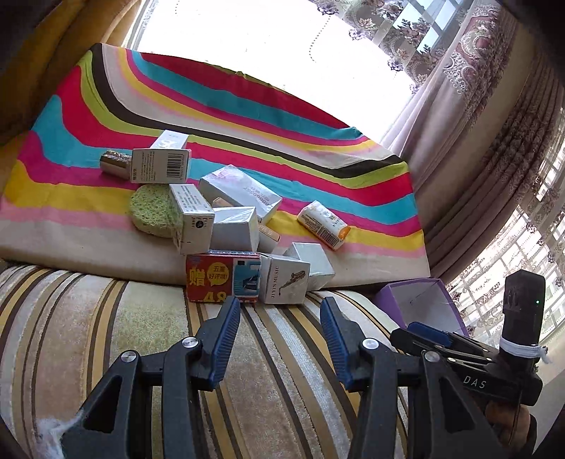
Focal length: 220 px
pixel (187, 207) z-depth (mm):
142
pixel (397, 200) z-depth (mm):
536
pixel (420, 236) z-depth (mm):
498
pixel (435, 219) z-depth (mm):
953
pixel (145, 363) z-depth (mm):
62
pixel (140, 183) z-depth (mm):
222
